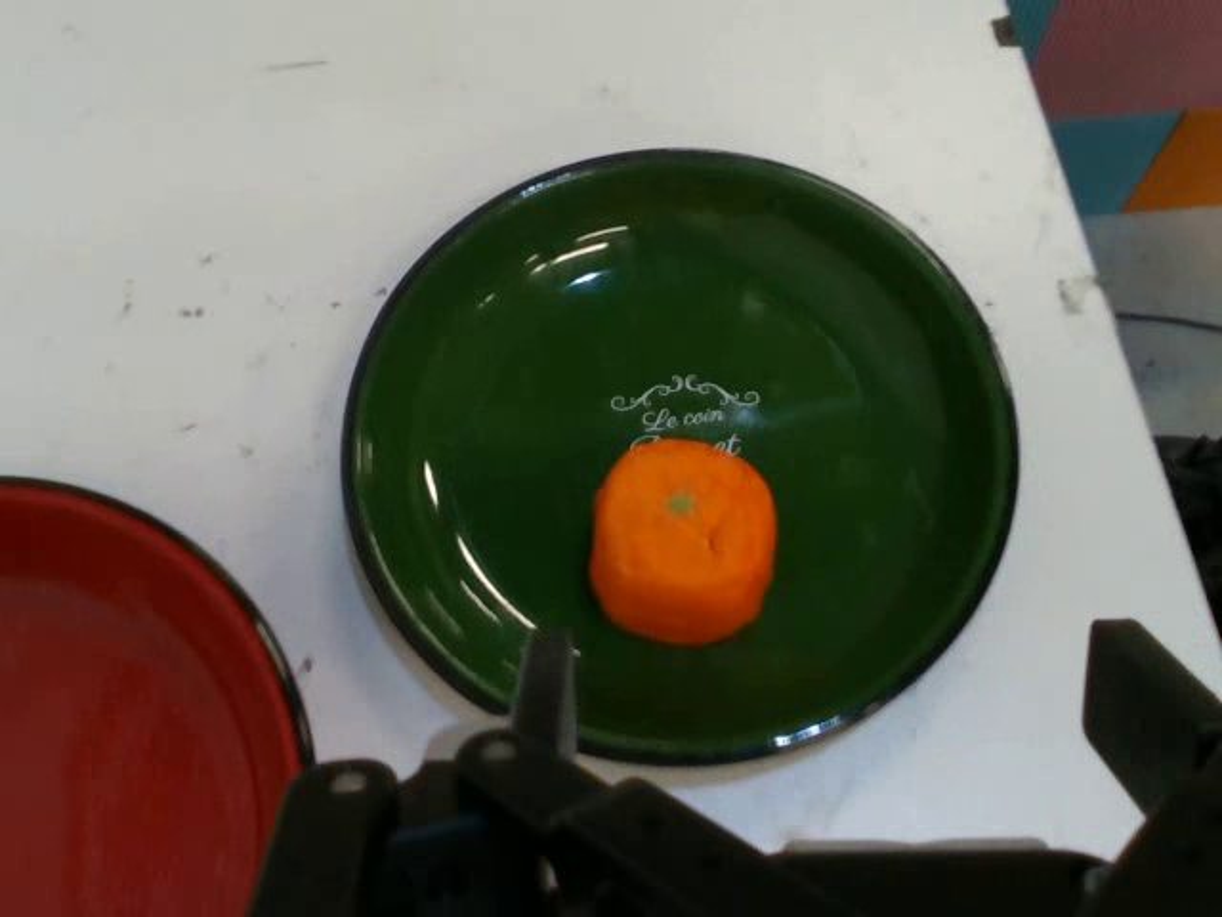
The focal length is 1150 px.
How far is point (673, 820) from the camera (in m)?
0.108
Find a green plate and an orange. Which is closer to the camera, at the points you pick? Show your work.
Green plate: pixel (860, 323), depth ≈ 43.0 cm
Orange: pixel (684, 543), depth ≈ 35.4 cm
Depths: 35.4 < 43.0
Closer to the camera: orange
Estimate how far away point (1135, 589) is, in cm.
39.1
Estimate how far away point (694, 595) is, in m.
0.353
